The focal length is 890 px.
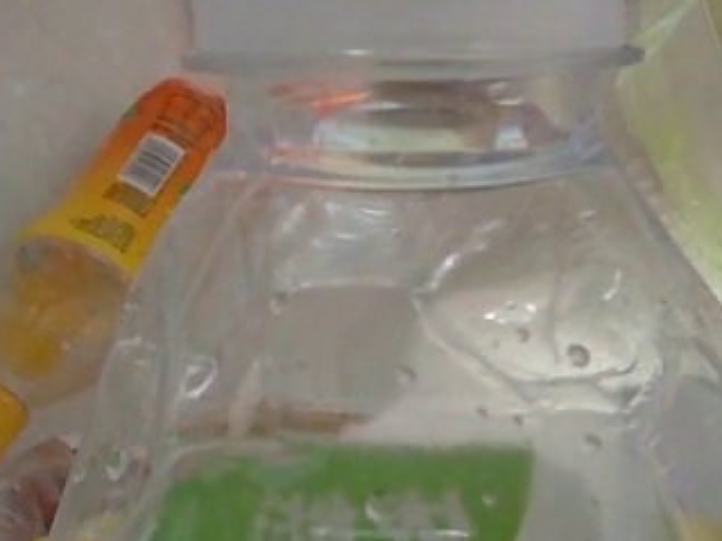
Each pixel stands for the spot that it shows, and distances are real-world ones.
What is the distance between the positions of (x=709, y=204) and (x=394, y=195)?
1.306 feet

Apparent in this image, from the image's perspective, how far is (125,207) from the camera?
381 mm

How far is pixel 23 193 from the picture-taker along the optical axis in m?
0.420

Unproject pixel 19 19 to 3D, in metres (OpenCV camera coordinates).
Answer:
(-0.175, -0.129, 0.457)

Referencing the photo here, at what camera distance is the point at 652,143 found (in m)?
0.449

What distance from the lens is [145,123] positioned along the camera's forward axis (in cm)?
41.6

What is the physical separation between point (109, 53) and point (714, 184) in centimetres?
32.8

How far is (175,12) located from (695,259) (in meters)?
0.334

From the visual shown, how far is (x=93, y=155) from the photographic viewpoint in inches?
16.16

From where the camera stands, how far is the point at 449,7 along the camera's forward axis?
0.076m

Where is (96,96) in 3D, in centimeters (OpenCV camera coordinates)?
(-13.9, -9.2, 47.0)

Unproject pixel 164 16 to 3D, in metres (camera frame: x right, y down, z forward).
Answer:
(-0.117, -0.152, 0.529)

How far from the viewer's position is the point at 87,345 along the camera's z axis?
0.375 meters

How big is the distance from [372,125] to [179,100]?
37.0 centimetres

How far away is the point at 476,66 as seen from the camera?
0.078 m

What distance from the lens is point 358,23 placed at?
0.078m
